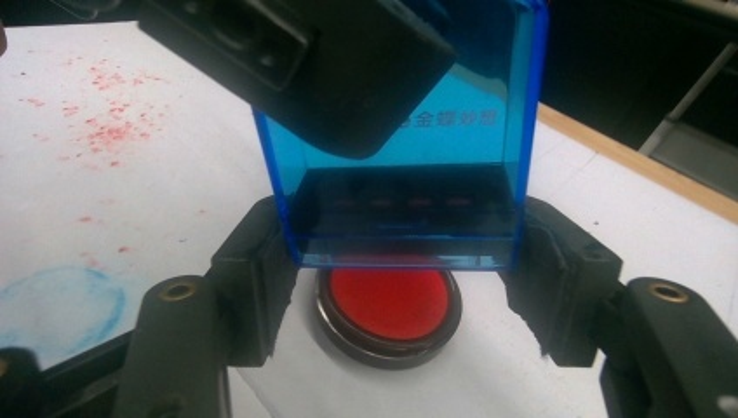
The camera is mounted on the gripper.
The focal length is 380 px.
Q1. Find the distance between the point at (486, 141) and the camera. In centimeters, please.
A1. 7.1 cm.

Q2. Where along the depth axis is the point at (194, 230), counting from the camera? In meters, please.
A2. 0.193 m.

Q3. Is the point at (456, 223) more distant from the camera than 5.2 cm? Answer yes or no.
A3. Yes.

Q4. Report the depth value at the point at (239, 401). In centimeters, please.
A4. 13.8 cm.

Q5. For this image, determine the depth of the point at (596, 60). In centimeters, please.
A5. 139.7 cm.

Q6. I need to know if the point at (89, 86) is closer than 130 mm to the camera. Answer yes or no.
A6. No.

